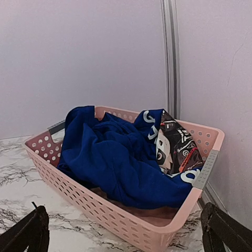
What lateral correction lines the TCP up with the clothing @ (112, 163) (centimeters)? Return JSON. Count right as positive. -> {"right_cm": -1.5}
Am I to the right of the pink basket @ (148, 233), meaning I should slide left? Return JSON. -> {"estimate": false}
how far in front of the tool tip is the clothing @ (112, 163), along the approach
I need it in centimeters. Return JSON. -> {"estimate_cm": 13.2}
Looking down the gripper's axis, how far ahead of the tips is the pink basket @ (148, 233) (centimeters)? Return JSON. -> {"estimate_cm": 2.4}
